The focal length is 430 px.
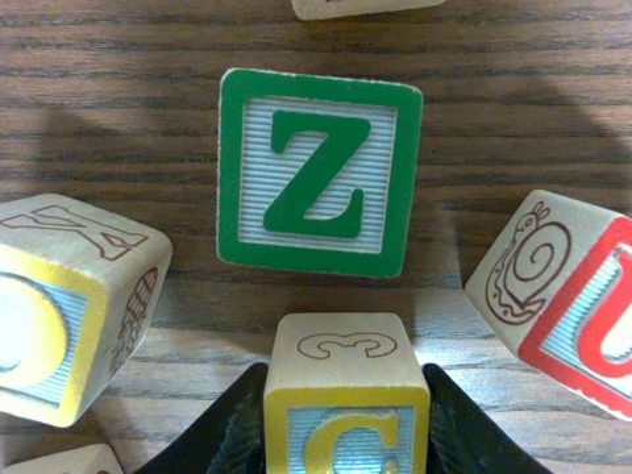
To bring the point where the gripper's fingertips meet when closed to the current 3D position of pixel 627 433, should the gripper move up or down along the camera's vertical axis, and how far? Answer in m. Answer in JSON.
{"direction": "down", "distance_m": 0.020}

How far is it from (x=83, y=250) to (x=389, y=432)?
6.2 centimetres

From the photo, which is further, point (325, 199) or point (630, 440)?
point (630, 440)

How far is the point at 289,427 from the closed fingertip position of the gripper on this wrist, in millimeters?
22

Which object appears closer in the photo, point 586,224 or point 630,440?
point 586,224

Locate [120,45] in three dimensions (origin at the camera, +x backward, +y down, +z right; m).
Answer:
(-0.089, -0.039, -0.040)

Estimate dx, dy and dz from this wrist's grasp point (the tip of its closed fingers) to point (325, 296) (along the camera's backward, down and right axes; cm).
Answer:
(-0.6, -2.0, -0.2)

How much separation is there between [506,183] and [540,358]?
4.0 centimetres

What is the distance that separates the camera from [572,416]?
10.9cm

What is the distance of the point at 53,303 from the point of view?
2.76 inches

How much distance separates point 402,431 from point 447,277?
39 millimetres

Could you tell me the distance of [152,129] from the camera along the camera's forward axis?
0.304ft

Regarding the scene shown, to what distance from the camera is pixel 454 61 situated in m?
0.088

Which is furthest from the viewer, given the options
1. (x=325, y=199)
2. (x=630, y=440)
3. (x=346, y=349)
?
(x=630, y=440)

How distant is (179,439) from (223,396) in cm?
1.3

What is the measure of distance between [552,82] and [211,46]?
0.237 feet

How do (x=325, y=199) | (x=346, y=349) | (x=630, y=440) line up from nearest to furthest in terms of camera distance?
(x=325, y=199) < (x=346, y=349) < (x=630, y=440)

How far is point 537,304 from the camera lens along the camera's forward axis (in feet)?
0.237

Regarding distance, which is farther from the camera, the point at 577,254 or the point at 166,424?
the point at 166,424

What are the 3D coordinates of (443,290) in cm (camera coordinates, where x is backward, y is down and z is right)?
(-10.0, 1.3, 3.0)

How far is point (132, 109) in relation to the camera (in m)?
0.092

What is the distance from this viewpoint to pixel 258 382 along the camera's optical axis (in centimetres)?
8.4

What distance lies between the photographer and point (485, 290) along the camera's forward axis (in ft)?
0.298

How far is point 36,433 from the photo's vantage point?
0.112m

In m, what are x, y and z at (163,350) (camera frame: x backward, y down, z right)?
(-0.105, 0.028, -0.037)

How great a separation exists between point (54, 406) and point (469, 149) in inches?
3.69

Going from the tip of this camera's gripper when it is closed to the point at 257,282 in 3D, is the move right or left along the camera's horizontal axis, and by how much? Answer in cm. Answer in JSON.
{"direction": "left", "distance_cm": 1.8}
